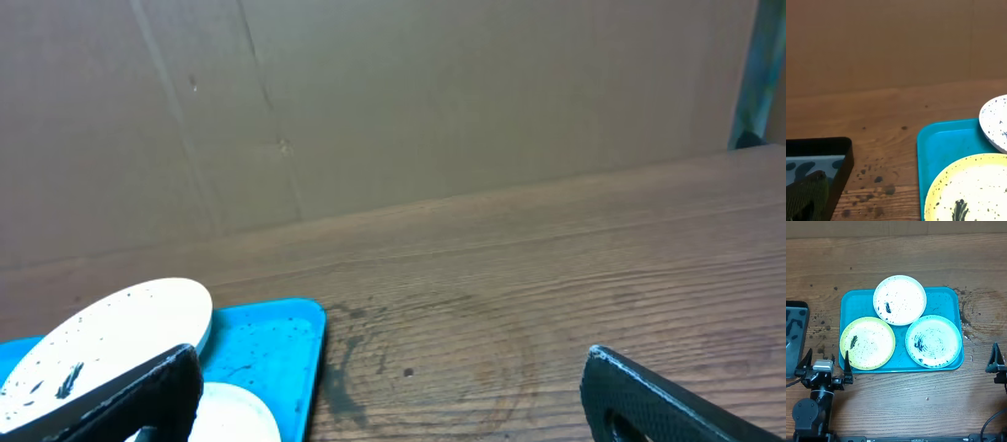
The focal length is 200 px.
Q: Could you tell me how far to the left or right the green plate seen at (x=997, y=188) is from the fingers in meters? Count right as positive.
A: 0.101
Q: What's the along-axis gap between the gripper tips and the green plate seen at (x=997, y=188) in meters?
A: 0.128
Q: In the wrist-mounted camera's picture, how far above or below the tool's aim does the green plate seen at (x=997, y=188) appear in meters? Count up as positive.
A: -0.143
